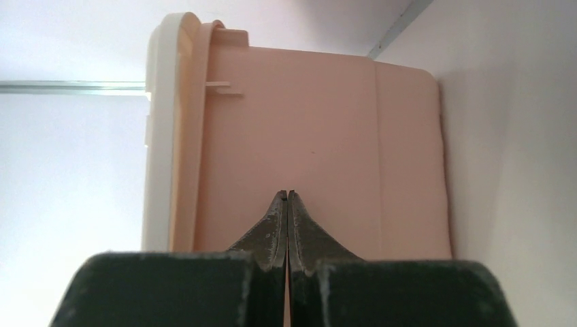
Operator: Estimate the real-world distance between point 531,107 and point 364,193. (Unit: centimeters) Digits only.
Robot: 7.5
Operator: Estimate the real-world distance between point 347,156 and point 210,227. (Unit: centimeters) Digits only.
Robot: 7.6
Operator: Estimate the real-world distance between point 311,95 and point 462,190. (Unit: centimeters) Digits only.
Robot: 9.0
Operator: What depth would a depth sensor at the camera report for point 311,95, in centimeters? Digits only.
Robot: 15.2
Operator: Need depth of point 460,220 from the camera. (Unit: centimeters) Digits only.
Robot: 14.7
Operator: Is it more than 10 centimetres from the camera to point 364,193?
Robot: Yep.
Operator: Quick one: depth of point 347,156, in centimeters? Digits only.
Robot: 14.9
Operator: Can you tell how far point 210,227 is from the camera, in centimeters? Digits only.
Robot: 14.1
